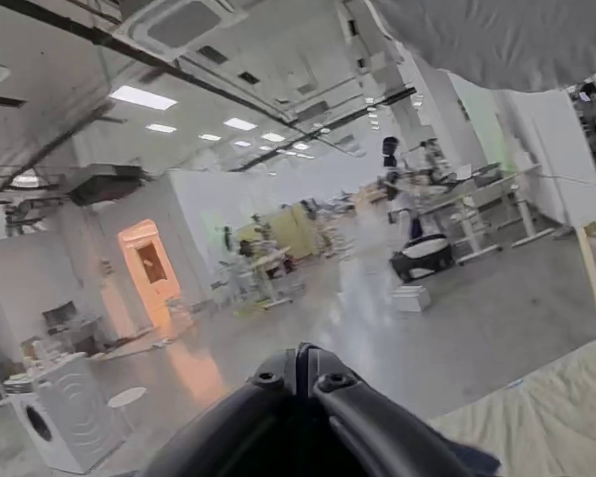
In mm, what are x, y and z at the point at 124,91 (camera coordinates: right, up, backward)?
(-2181, 1780, -4124)

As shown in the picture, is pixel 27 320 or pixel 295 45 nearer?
pixel 27 320

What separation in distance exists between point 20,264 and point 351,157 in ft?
23.59

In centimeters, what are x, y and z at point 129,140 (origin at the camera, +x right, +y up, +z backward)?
(-369.4, 205.6, -747.5)

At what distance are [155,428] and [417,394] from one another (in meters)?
2.24

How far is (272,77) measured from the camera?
25.543 feet

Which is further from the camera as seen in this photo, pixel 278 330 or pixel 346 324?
pixel 278 330

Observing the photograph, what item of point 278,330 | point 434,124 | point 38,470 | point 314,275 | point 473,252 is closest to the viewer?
point 38,470

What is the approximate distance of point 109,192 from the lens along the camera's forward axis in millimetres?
7107

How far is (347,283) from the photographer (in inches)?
209.98

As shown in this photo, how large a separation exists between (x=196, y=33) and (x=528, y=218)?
387.5cm

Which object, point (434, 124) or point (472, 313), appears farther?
point (434, 124)

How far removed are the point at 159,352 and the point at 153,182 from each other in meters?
3.46

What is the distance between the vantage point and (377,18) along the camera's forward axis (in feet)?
3.04

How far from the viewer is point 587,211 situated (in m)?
2.37

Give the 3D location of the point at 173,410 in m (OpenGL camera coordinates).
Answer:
(-1.194, -1.684, -3.303)

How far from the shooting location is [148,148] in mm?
7549

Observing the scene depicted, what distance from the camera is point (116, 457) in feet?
8.13

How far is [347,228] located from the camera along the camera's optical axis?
7.30 metres

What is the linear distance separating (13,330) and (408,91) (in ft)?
29.44

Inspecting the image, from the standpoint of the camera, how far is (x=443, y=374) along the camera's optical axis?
82.72 inches

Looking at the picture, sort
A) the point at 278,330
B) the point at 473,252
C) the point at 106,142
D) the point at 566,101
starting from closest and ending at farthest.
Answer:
the point at 566,101
the point at 473,252
the point at 278,330
the point at 106,142

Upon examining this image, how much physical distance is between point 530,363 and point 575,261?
50.51 inches
